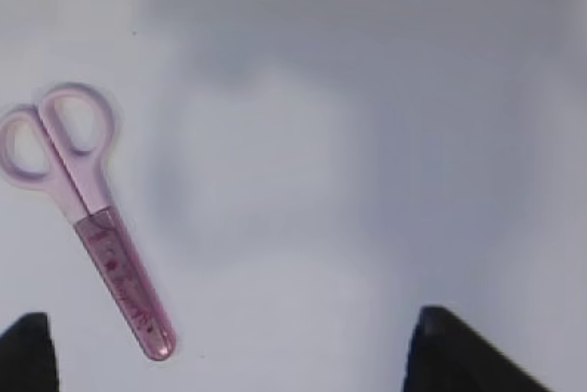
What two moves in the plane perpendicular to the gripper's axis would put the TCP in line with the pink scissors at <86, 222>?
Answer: Left 5.7 centimeters, down 7.1 centimeters.
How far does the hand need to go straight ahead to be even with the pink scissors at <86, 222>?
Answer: 17.3 centimeters.
